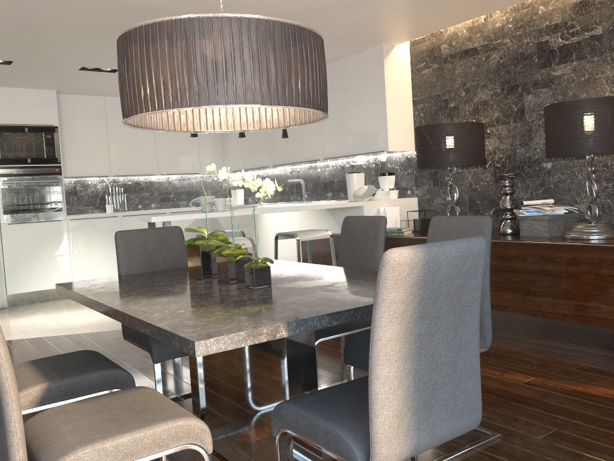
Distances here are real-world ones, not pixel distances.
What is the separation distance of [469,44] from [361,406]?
14.1 ft

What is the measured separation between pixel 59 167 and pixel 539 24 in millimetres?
5617

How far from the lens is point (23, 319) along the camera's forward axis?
627 cm

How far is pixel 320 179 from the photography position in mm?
7272

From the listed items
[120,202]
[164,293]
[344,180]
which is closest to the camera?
[164,293]

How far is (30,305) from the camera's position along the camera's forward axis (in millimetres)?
7156

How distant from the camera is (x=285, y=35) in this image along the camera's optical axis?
2086 millimetres

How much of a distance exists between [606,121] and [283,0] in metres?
2.38

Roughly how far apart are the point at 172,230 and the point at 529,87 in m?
3.10

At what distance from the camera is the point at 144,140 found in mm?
8130

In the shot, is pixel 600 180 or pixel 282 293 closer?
pixel 282 293

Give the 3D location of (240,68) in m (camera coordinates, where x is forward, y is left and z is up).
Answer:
(2.01, 0.22, 0.54)

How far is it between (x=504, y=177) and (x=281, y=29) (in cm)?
297

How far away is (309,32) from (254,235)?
5308 mm

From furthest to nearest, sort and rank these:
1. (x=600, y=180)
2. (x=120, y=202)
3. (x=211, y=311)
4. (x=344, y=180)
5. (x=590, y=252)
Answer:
(x=120, y=202)
(x=344, y=180)
(x=600, y=180)
(x=590, y=252)
(x=211, y=311)

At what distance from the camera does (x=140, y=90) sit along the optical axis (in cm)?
210

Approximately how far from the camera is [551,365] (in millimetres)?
3408

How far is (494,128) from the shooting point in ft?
16.5

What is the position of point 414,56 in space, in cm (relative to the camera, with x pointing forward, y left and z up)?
(577, -106, 172)

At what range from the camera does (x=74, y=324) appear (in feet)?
19.1

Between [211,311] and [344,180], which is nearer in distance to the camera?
[211,311]

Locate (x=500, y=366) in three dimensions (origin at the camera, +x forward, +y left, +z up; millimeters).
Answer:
(3478, -1164, -820)

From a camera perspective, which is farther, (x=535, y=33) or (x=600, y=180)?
(x=535, y=33)
